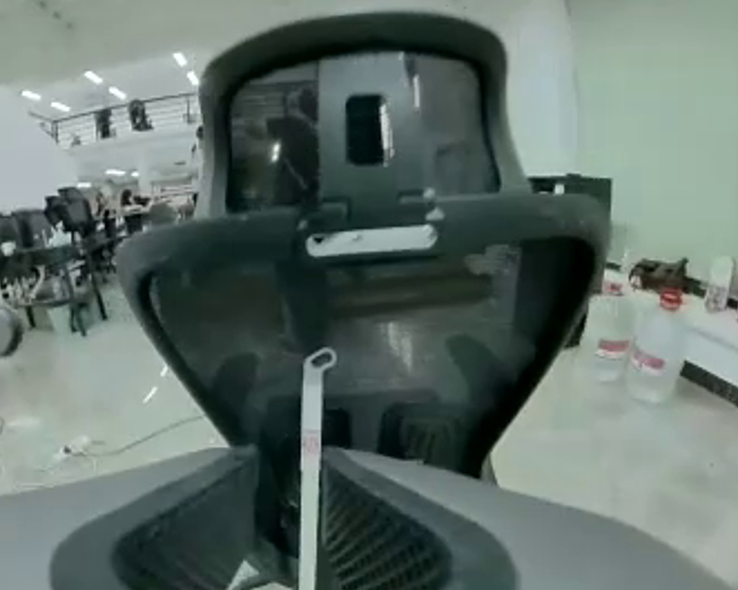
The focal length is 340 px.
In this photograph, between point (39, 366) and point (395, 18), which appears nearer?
point (395, 18)

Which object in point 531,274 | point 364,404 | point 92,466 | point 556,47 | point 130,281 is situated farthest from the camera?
point 556,47

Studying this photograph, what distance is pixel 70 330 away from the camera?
2578mm

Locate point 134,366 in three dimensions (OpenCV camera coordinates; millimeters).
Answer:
(-1682, 546, 2051)

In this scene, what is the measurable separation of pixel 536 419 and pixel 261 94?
5.898 ft

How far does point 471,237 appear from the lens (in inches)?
10.72

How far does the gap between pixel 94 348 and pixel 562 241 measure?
3246mm

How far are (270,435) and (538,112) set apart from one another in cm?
328.3

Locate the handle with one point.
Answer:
(299,568)

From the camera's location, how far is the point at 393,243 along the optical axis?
0.825 feet

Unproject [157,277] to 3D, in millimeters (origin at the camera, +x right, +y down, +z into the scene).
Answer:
(-205, -17, 286)

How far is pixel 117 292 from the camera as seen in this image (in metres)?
3.126

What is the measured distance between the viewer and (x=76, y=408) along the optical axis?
4.928 ft

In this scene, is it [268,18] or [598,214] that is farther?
[268,18]

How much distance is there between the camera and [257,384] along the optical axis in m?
0.388

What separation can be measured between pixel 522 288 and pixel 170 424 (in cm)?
178.5

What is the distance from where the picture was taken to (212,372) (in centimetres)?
36.8

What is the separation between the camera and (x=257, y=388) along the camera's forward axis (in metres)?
0.391
